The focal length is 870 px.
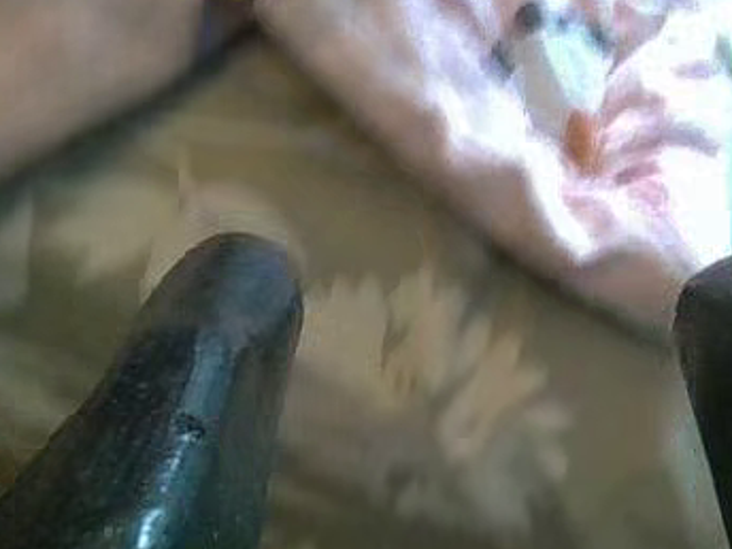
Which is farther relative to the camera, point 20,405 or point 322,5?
point 20,405

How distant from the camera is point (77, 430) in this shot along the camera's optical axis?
6.6cm

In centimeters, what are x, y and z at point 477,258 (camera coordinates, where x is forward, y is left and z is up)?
(26.5, -3.5, 0.5)

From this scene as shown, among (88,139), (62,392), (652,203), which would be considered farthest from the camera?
(62,392)

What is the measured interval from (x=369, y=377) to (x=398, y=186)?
0.061 meters

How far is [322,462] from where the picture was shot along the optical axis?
29.6 centimetres

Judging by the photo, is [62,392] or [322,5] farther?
[62,392]

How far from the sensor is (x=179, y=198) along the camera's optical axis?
282 millimetres

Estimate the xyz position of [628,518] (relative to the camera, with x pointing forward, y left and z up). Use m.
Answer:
(0.254, -0.079, -0.073)

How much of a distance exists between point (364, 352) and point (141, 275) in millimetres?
77

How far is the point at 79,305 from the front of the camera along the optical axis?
29.5 centimetres

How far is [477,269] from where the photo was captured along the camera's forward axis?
0.265 meters

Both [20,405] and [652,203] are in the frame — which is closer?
[652,203]

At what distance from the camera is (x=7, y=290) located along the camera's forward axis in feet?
0.996

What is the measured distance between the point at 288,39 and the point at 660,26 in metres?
0.146

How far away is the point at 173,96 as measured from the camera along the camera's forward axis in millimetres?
289

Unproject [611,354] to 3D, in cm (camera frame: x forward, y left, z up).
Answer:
(25.5, -7.4, -2.4)

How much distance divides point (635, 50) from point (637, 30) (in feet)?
0.038

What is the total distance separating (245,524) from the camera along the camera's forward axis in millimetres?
76

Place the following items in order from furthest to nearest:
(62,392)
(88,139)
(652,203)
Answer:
1. (62,392)
2. (88,139)
3. (652,203)

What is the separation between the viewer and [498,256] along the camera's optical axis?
0.868 feet

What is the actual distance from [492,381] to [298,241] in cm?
7.5

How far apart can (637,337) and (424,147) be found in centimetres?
8.5
